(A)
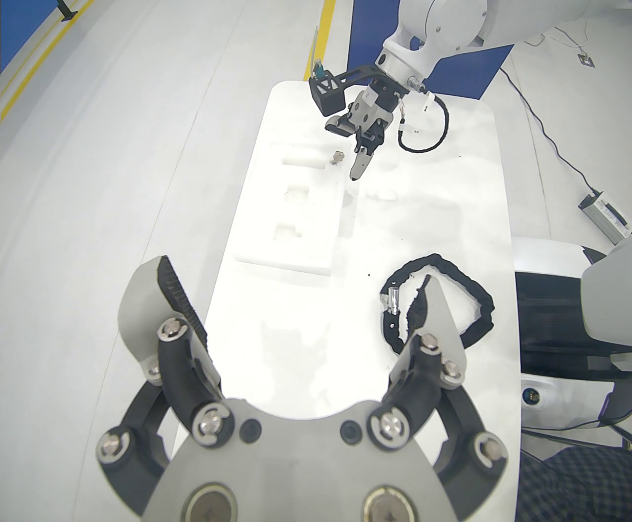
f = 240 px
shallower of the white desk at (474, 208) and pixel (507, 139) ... the white desk at (474, 208)
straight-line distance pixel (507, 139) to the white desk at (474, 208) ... 130.5 centimetres
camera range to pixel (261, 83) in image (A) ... 147.4 centimetres
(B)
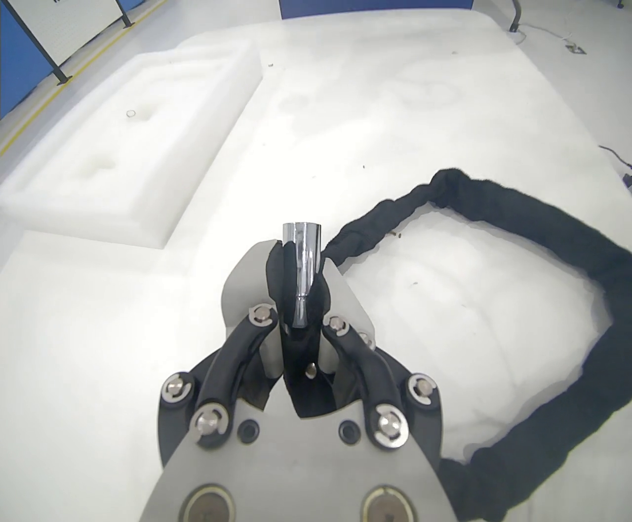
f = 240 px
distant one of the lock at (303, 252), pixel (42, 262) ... pixel (42, 262)
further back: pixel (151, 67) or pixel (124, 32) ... pixel (124, 32)
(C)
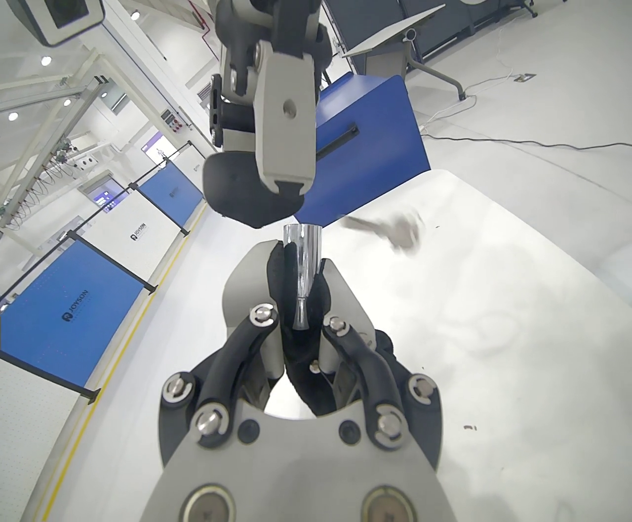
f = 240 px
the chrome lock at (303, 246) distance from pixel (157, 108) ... 599.9 centimetres
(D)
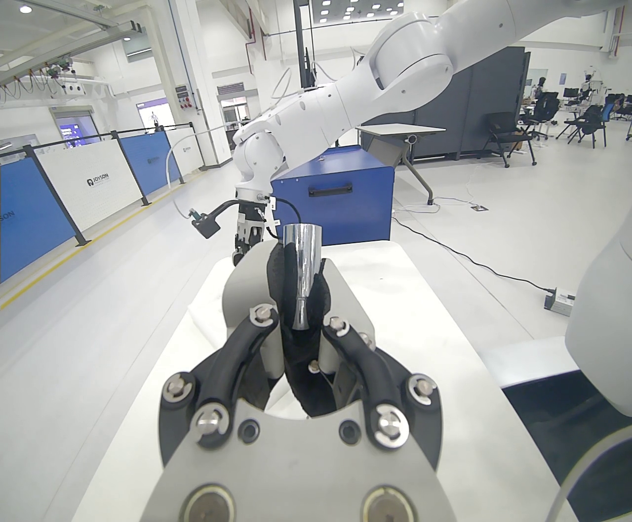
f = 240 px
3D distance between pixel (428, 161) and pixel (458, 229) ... 266.6 centimetres
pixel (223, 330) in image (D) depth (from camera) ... 47.6 centimetres
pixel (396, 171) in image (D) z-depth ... 383.2 centimetres
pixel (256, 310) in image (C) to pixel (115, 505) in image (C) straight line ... 203.2 centimetres
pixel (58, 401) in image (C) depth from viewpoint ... 198.3 centimetres
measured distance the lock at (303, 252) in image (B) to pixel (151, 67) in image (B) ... 41.9 centimetres
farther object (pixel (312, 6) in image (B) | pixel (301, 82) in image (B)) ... pixel (312, 6) in image (B)
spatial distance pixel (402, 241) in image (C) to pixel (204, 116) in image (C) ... 597.3 centimetres
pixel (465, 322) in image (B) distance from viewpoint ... 14.2 centimetres
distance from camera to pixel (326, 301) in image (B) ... 10.5 centimetres
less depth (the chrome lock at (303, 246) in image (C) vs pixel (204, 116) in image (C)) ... the chrome lock at (303, 246) in image (C)
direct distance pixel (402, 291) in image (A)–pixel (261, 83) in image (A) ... 164.9 centimetres
